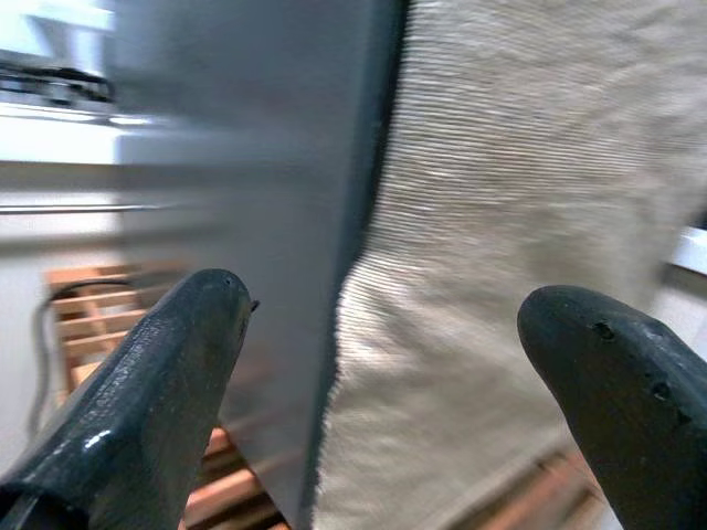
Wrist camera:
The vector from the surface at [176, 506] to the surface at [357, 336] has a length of 10.5 cm.
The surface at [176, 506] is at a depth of 6.8 cm.
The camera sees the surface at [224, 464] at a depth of 30.7 cm.
